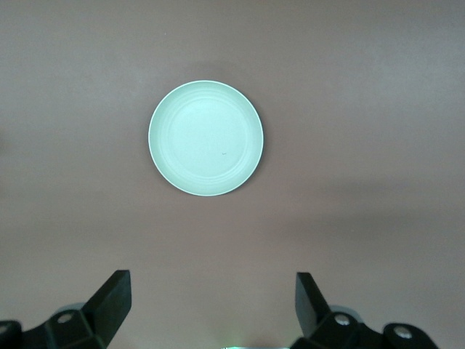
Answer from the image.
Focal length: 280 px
How far do I shift left or right to line up with the green plate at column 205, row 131?
Answer:
Probably 1.7 inches left.
how far forward must the claw go to be level with the green plate
Answer:
It's 16.5 inches.
by how far is the green plate above or below the gripper axis in the wrist cam image
Answer:
Go 4.0 inches up.
